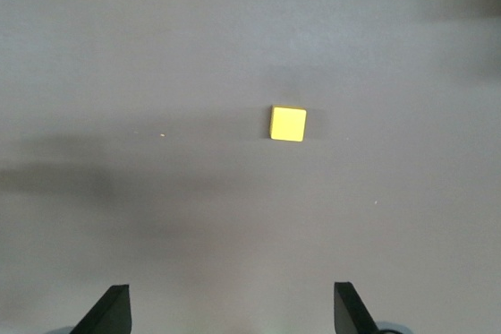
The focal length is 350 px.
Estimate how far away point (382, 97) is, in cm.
56.9
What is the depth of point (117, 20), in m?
0.540
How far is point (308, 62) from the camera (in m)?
0.556
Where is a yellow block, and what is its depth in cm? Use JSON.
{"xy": [287, 119], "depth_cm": 53.7}
